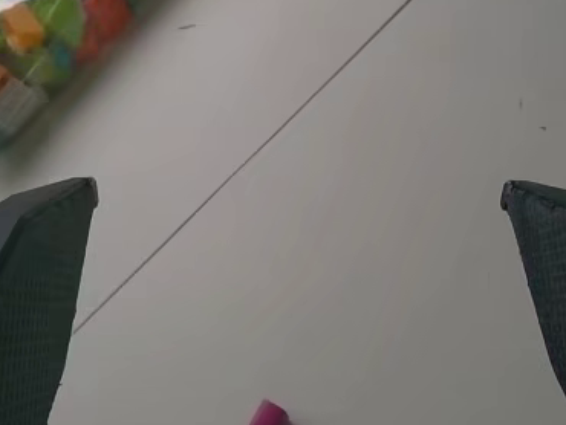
Prompt: Which has more distance from the camera: pixel (274, 286) or pixel (188, 63)?
Response: Pixel (188, 63)

Prompt: Which has more distance from the camera: pixel (124, 236) or pixel (268, 315)?
Response: Pixel (124, 236)

Prompt: Which has more distance from the camera: pixel (39, 89) or pixel (222, 314)?
Response: Pixel (39, 89)

Prompt: Along the viewing direction, how far away is pixel (6, 68) in cm?
Response: 34.7 cm

Prompt: Could you tell me how far apart pixel (6, 68) and pixel (188, 63) really are in cm?
Response: 11.0 cm

Prompt: How far is pixel (39, 89) from pixel (222, 314) in cm?
Response: 20.5 cm

